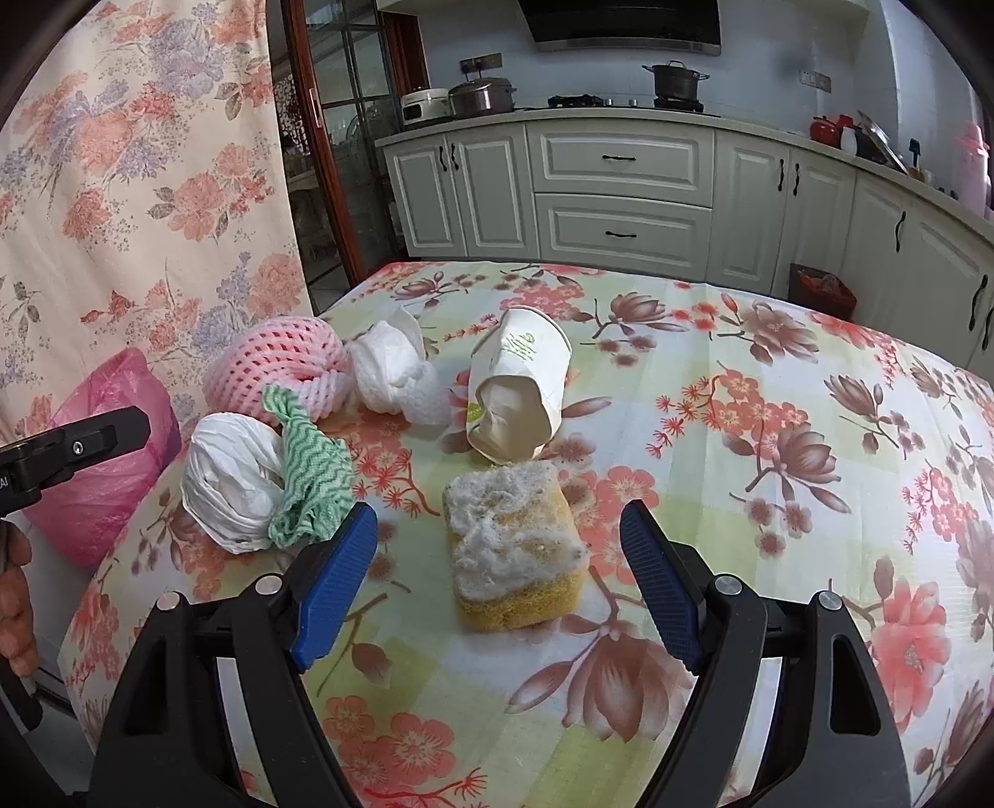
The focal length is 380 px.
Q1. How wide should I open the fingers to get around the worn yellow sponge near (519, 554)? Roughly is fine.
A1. 5 cm.

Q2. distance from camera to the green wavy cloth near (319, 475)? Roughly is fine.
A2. 17 cm.

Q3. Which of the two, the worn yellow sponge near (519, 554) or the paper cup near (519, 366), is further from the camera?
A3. The paper cup.

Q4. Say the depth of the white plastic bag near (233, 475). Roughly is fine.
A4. 15 cm.

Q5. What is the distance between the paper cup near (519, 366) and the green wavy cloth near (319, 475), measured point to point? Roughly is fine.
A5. 11 cm.

